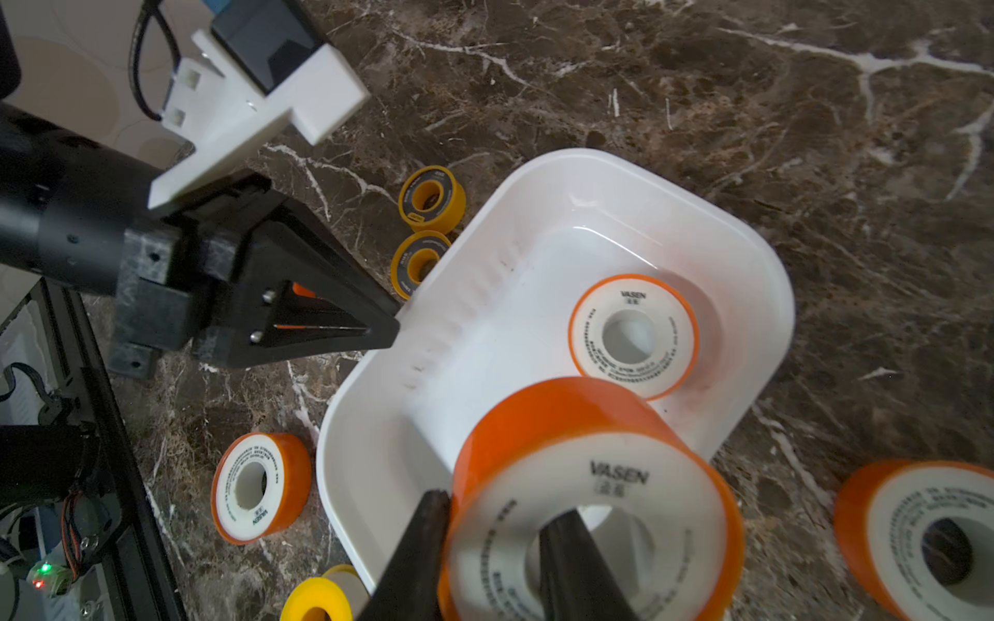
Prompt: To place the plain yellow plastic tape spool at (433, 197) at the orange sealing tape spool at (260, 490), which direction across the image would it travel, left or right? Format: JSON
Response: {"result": "left"}

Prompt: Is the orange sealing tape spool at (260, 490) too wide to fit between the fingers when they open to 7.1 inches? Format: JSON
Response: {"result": false}

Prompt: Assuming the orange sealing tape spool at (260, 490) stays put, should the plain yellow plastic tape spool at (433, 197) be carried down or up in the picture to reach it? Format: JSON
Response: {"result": "down"}

